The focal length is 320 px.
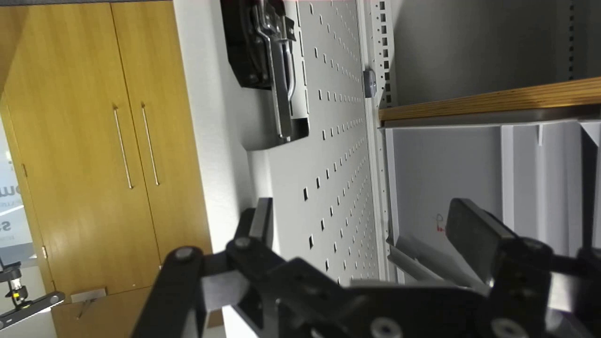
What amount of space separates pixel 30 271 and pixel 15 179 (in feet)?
2.671

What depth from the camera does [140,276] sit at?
2.898m

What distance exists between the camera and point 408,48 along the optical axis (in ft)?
2.491

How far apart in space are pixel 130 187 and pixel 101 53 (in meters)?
1.119

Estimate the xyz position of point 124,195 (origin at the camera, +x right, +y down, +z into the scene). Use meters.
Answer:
(-1.476, 0.237, 2.777)

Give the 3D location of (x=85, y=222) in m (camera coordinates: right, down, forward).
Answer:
(-1.804, 0.462, 2.764)

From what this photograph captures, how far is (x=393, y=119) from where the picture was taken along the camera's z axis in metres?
0.684

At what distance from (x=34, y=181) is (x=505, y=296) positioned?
341.0 centimetres

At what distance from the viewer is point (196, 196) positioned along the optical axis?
2882 mm

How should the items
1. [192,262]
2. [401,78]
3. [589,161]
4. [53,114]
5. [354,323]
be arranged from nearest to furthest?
[354,323] < [192,262] < [589,161] < [401,78] < [53,114]

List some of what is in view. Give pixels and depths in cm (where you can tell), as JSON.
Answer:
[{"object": "grey cabinet door", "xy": [328, 195], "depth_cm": 32.5}, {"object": "metal lever", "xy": [280, 93]}, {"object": "shelf", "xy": [488, 98], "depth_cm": 43.0}, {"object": "black latch", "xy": [248, 53], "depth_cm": 17.4}, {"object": "grey bin", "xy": [450, 165], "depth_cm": 51.4}]

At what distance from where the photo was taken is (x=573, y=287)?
102mm

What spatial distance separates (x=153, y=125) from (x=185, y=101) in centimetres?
34.1

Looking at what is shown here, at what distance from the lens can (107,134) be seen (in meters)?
2.691

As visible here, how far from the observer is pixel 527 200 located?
1.289 ft

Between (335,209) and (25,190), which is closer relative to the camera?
(335,209)

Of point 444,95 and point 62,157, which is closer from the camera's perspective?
point 444,95

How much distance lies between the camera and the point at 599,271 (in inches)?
3.92
